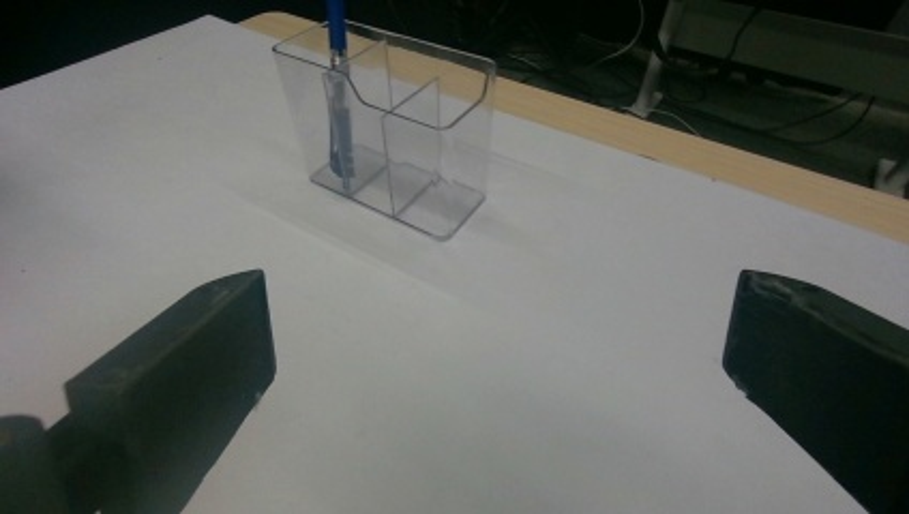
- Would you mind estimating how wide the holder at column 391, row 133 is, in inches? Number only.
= 5.2
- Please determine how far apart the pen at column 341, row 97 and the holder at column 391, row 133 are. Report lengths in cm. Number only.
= 3.6
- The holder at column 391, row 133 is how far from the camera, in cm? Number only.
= 26.6
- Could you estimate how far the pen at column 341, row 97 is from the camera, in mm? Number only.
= 268
